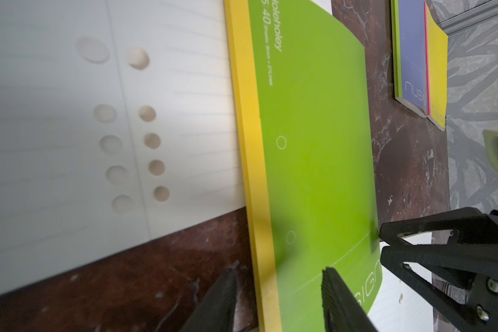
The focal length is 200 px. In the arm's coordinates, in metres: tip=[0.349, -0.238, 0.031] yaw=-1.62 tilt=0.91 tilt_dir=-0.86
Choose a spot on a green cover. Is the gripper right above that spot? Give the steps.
Green cover: at (311, 79)
Going straight down, the gripper lands at: (271, 275)
Offset right in the picture ≈ 0.030 m
Offset up in the picture ≈ 0.103 m
Picture right, in the arm's axes = (cos(yaw), sin(yaw)) = (cos(-1.62), sin(-1.62)) = (-0.049, -0.999)
Picture up, in the arm's axes = (-sin(yaw), cos(yaw)) = (0.999, -0.049)
Move = offset right * picture right + offset up * picture up = 0.030 * (-0.049, -0.999) + 0.103 * (0.999, -0.049) = (0.101, -0.035) m
Goal = tip + move = (0.349, -0.238) + (0.101, -0.035) = (0.450, -0.273) m
Distance to move = sqrt(0.101^2 + (-0.035)^2) = 0.107 m
Lined up (within 0.02 m)? 0.107 >= 0.02, so no
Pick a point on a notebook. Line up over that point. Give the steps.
Notebook: at (116, 155)
Going straight down, the gripper lands at: (271, 275)
Offset right in the picture ≈ -0.063 m
Offset up in the picture ≈ 0.050 m
Picture right, in the arm's axes = (cos(yaw), sin(yaw)) = (cos(-1.62), sin(-1.62)) = (-0.049, -0.999)
Picture up, in the arm's axes = (-sin(yaw), cos(yaw)) = (0.999, -0.049)
Move = offset right * picture right + offset up * picture up = -0.063 * (-0.049, -0.999) + 0.050 * (0.999, -0.049) = (0.053, 0.060) m
Goal = tip + move = (0.349, -0.238) + (0.053, 0.060) = (0.402, -0.178) m
Distance to move = sqrt(0.053^2 + 0.060^2) = 0.080 m
Lined up before moving (within 0.02 m)? 0.080 >= 0.02, so no
